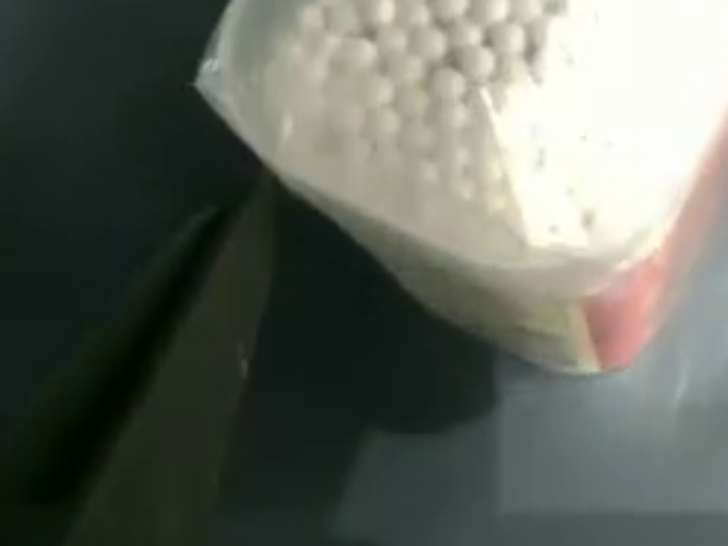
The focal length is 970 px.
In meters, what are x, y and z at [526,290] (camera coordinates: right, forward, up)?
(0.020, 0.117, -0.002)

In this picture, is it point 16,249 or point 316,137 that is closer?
point 316,137

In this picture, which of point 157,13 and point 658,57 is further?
point 157,13

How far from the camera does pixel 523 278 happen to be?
0.114 metres

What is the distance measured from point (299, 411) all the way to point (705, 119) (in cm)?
11.4

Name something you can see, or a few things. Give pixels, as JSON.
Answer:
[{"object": "cotton swab box", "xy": [561, 30]}]

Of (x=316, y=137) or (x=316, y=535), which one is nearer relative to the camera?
(x=316, y=137)

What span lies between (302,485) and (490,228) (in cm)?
10.1

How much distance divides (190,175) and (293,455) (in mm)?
71

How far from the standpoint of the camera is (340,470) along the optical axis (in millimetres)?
197

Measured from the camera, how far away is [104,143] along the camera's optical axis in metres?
0.240

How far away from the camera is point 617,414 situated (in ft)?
0.597

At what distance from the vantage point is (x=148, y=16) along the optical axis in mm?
246

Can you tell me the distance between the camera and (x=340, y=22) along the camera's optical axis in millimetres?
124

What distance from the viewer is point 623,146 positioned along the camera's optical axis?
113 millimetres

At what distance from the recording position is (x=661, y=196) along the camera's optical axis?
11.2 cm

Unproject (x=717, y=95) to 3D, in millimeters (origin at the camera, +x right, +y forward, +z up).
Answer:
(44, 115, 22)
